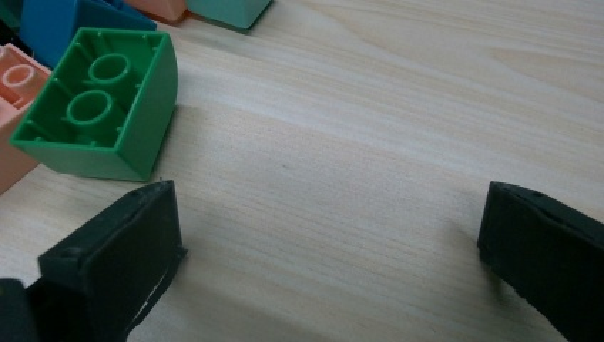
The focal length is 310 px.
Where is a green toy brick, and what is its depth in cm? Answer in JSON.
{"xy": [91, 130], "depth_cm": 9.3}
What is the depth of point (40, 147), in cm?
8.7
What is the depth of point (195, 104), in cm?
12.3
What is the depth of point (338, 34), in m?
0.141
